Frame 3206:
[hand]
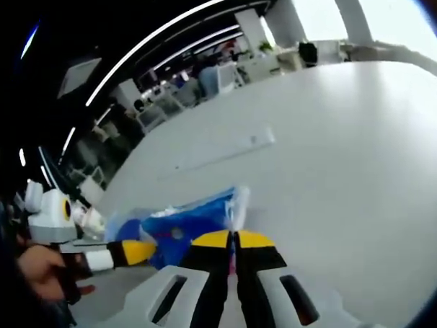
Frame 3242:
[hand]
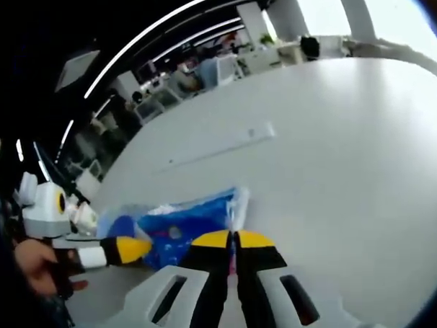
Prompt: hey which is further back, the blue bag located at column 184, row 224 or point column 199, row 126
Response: point column 199, row 126

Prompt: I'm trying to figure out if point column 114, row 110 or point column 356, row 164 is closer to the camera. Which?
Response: point column 356, row 164

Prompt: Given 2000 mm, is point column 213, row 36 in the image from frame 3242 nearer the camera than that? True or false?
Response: False.

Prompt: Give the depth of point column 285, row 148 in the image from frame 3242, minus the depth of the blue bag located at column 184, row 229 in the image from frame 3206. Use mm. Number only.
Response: 78

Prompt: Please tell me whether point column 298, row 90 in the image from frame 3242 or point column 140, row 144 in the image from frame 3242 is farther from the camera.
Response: point column 140, row 144 in the image from frame 3242

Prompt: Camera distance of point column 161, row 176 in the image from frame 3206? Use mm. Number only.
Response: 394

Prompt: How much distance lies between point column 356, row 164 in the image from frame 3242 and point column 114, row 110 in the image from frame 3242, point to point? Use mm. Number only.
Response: 3808

